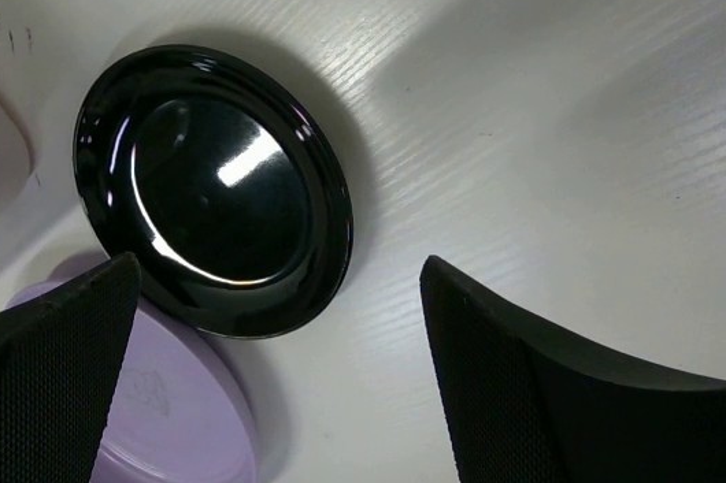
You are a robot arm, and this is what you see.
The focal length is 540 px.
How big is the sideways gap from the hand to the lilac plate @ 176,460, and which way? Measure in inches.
3.2 inches to the left, roughly.
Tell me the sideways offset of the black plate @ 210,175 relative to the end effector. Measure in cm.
Something like 3.7 centimetres to the left.
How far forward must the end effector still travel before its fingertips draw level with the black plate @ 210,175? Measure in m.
Around 0.091 metres to go.
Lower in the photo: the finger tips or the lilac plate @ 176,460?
The lilac plate @ 176,460 is lower in the photo.
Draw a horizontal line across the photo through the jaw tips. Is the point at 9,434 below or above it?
In the photo, the point at 9,434 is below the jaw tips.
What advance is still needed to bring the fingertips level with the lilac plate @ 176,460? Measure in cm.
About 1.8 centimetres, forward only.
